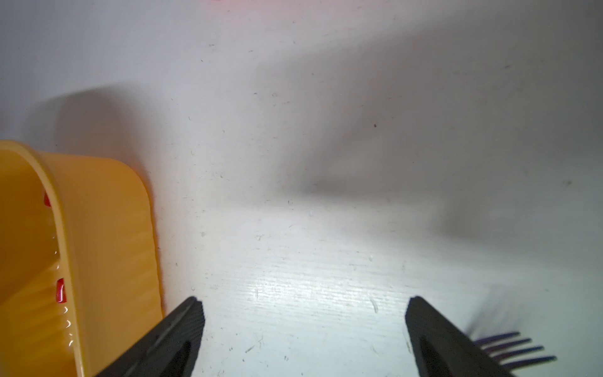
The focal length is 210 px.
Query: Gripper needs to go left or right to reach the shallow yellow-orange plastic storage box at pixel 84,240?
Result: Left, judging by the image.
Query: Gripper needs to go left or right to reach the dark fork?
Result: Right, judging by the image.
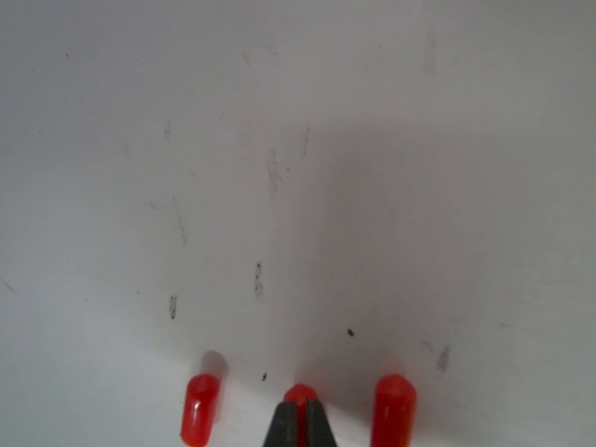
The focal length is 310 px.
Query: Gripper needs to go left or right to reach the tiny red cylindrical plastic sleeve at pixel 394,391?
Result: Right, judging by the image.
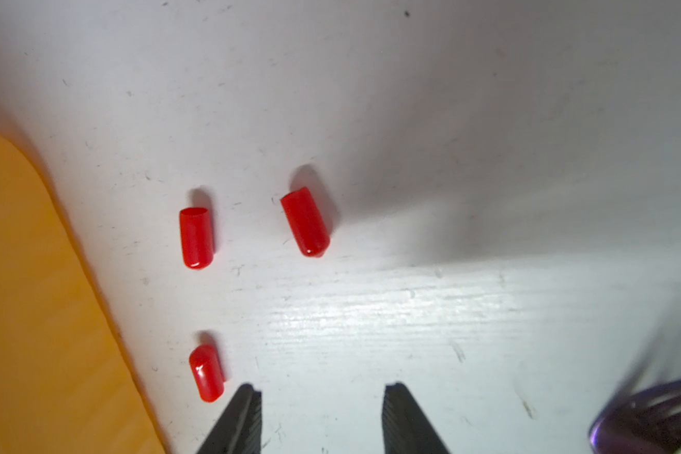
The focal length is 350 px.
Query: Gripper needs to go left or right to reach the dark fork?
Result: Right, judging by the image.
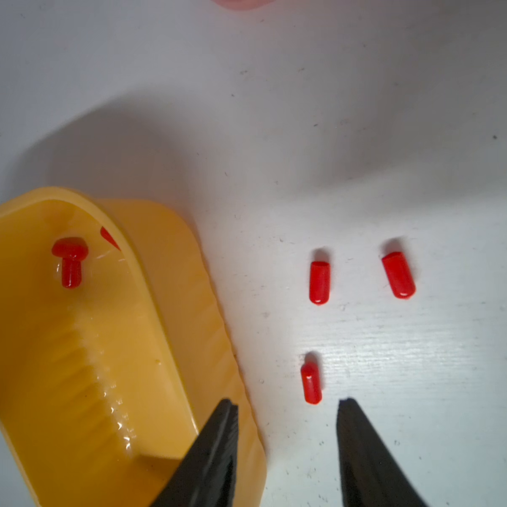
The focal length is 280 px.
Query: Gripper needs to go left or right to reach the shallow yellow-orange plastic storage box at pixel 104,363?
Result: Left, judging by the image.
